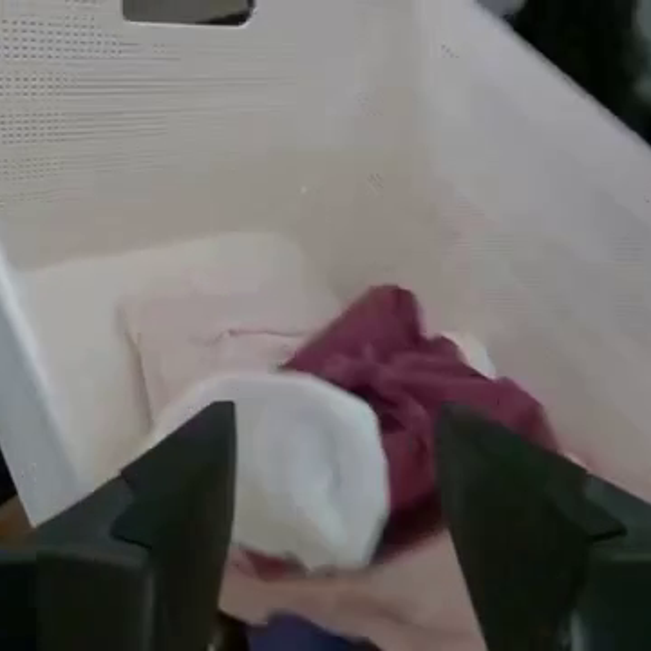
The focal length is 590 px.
How far does the maroon fabric garment at <415, 378> sit from the gripper fingertips? Use millimetres. No need to be exact. Return JSON.
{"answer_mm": 143}

How far does the white soft garment at <295, 474> sit from the gripper fingertips? Use millimetres. No need to be exact. Return JSON.
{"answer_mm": 102}

